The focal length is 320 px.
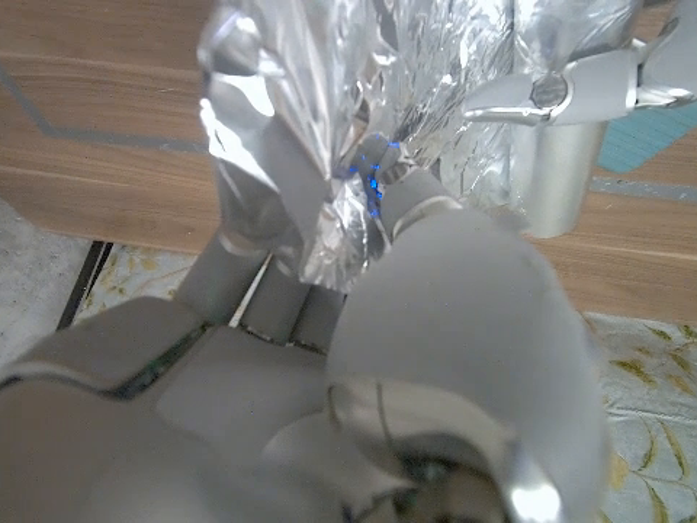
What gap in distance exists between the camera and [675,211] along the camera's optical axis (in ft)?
1.269

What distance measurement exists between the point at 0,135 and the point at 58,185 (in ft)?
0.287

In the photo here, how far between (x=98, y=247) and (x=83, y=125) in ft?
1.151

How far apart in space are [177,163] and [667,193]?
1.881 ft

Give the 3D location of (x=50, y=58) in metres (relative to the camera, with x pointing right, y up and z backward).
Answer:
(-0.310, 0.194, -0.322)

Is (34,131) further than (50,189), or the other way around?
(50,189)

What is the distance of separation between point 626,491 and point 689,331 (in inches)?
13.08

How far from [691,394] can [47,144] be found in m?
0.959

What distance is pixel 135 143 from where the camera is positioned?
0.399 metres

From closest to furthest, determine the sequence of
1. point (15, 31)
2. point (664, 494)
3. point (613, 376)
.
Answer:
point (15, 31), point (664, 494), point (613, 376)

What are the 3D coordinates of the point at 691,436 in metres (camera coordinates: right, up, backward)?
(0.446, -0.212, -0.442)

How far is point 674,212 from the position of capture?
1.275ft

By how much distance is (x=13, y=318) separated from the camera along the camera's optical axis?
578mm

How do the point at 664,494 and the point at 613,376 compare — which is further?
the point at 613,376

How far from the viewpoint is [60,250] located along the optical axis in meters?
0.661

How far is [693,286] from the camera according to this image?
19.39 inches

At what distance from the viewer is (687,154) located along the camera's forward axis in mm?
331

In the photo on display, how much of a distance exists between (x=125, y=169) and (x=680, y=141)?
0.633 meters

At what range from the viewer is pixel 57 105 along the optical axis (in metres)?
0.367

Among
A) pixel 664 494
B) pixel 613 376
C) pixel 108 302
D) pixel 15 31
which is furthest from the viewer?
pixel 108 302

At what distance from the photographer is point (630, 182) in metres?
0.364

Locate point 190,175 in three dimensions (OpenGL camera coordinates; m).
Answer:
(-0.218, 0.110, -0.435)

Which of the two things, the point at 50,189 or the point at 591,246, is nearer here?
the point at 591,246
